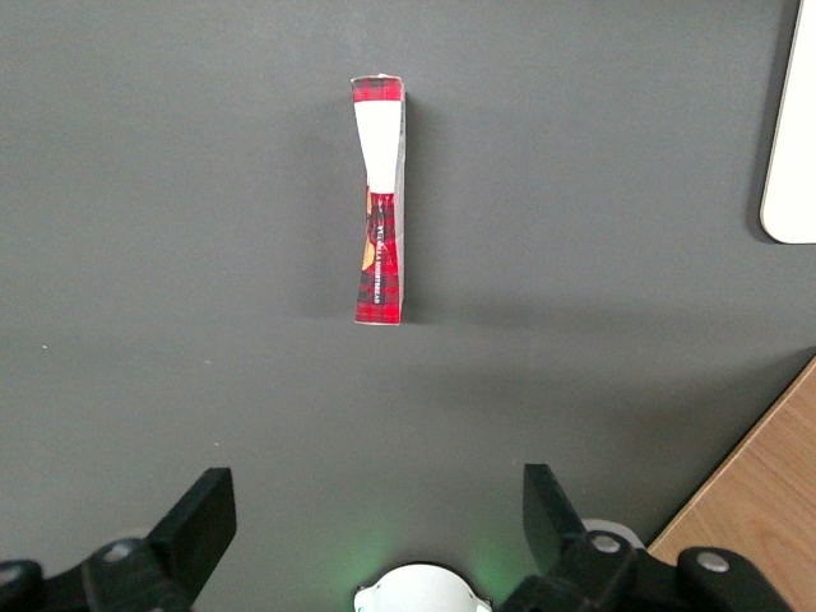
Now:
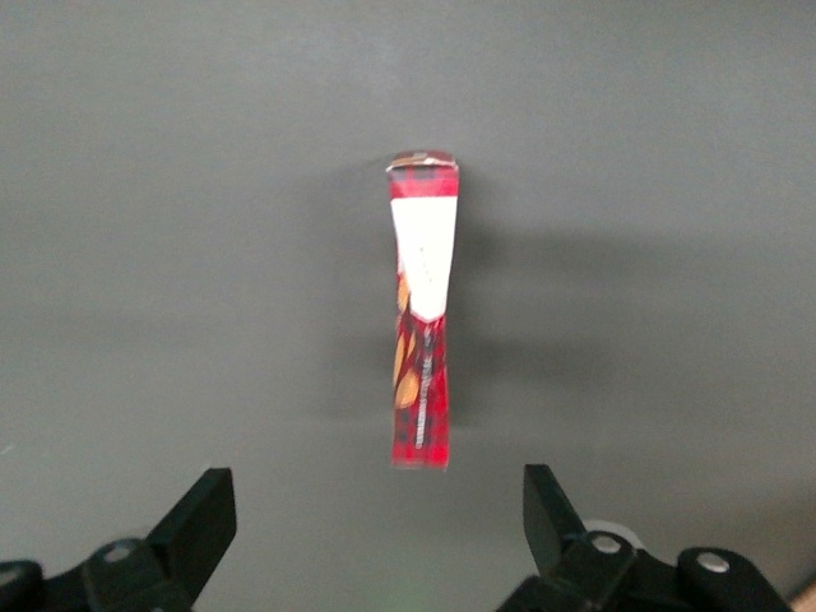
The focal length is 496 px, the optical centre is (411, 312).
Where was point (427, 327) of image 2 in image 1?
[380, 198]
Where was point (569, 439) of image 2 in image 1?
[510, 335]
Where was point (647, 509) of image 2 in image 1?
[579, 401]
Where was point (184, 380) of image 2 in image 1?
[193, 284]
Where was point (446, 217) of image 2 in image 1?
[394, 116]
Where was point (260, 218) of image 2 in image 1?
[259, 144]
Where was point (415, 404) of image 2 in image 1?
[372, 267]
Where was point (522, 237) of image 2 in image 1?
[464, 158]
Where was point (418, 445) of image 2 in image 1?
[376, 301]
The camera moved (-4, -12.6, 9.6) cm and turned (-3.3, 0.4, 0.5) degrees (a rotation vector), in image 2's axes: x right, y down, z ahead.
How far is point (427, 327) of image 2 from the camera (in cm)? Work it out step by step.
Match in image 1: (380, 198)
Lens distortion: small
Without the rotation = (380, 198) rotated by (3.3, -0.4, -0.5) degrees = (375, 168)
Disparity in y = 168 - 327 = -159 px
Pixels from centre = 168 - 312 = -144 px
Depth = (focal length × move down - pixels from centre × move ahead) / disparity = (496 × (-12.6) - (-144) × 9.6) / (-159) = (-6249.6 - (-1382.4)) / (-159) = -4867.2 / (-159) = 30.6 cm
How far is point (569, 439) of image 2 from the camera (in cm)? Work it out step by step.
Match in image 1: (510, 335)
Lens distortion: small
Without the rotation = (510, 335) rotated by (3.3, -0.4, -0.5) degrees = (506, 306)
Disparity in y = 306 - 439 = -133 px
Pixels from centre = 306 - 312 = -6 px
Depth = (focal length × move down - pixels from centre × move ahead) / disparity = (496 × (-12.6) - (-6) × 9.6) / (-133) = (-6249.6 - (-57.6)) / (-133) = -6192 / (-133) = 46.6 cm
